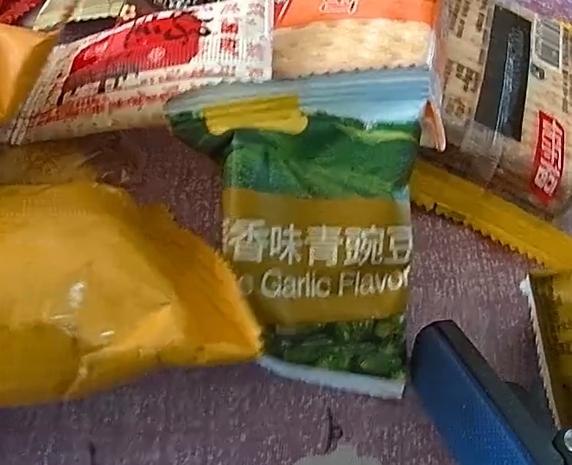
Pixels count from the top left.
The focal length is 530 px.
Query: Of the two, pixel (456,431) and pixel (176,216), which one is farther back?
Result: pixel (176,216)
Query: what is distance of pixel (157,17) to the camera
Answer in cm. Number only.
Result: 12.1
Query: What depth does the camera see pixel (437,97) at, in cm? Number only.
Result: 11.3
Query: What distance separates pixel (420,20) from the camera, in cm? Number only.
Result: 12.3
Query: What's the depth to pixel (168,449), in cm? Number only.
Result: 10.3
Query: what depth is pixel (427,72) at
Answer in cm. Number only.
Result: 11.0
